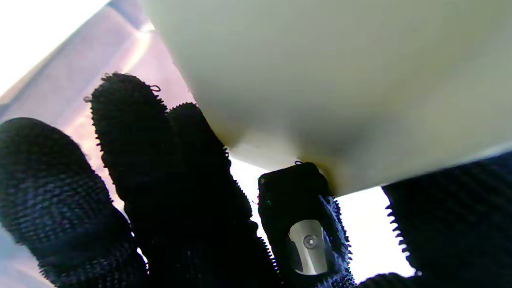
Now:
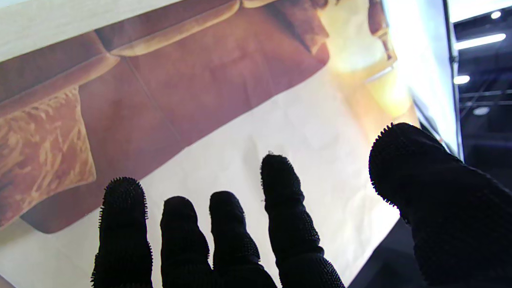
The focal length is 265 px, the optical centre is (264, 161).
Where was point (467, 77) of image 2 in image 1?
out of view
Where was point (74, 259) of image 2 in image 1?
hidden
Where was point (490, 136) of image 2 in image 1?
out of view
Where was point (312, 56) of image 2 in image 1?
out of view
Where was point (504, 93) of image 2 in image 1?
out of view
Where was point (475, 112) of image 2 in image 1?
out of view
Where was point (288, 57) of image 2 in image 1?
out of view
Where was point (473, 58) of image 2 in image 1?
out of view
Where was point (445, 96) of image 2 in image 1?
out of view
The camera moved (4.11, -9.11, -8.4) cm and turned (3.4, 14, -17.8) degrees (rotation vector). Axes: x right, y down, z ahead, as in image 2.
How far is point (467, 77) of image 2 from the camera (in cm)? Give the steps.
Same point in image 1: out of view, so can't triangulate
Depth ≈ 390.4 cm
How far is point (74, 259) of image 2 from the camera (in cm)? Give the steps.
Same point in image 1: hidden, so can't triangulate
Depth ≈ 64.5 cm
